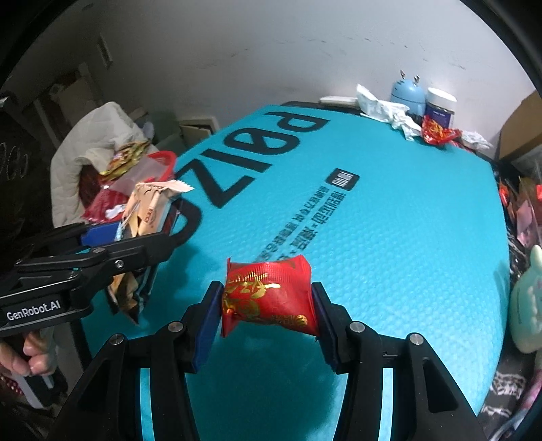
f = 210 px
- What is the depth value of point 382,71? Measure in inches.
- ~12.6 inches.
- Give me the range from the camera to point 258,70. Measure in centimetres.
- ~53.0 centimetres.
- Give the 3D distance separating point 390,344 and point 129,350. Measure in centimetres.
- ~10.5 centimetres.
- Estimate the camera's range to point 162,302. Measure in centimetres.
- ~19.3 centimetres.
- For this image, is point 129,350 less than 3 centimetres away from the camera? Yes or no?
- No.
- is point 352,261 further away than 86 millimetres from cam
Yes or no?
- Yes.
